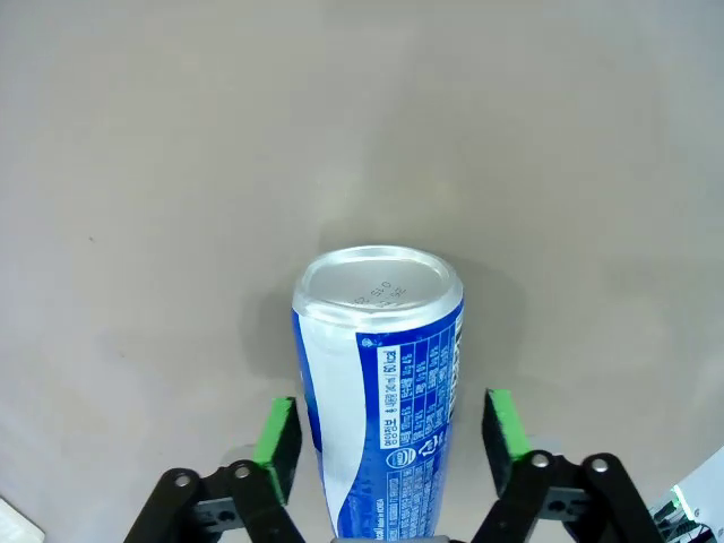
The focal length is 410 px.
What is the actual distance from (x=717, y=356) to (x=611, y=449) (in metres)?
0.068

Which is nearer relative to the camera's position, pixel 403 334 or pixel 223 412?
pixel 403 334

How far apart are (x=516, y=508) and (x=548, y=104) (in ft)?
0.339

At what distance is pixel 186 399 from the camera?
161mm

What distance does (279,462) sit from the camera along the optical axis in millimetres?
100

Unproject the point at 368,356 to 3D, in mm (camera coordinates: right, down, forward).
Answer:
(0, 18, 95)

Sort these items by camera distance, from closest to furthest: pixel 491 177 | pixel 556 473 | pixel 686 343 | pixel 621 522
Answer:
pixel 621 522
pixel 556 473
pixel 491 177
pixel 686 343

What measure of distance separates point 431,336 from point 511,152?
57mm

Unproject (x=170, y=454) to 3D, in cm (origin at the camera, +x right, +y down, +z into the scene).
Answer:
(-10.2, 8.9, 18.1)

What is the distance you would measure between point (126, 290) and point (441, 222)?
117 millimetres

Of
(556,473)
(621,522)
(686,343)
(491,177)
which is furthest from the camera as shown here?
(686,343)

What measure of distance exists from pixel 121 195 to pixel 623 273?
0.173m

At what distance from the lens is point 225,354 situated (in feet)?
0.482

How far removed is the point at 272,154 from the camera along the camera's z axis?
4.43 inches

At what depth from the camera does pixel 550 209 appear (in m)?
0.115

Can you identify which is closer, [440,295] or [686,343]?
[440,295]

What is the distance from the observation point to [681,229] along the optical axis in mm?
113

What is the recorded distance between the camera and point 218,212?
4.78 inches

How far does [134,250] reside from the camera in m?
0.129

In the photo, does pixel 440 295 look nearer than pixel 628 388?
Yes

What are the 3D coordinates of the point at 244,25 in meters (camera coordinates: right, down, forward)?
(-0.034, -0.071, 0.096)

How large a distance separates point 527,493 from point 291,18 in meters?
0.133

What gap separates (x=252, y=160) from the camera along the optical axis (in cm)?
11.4
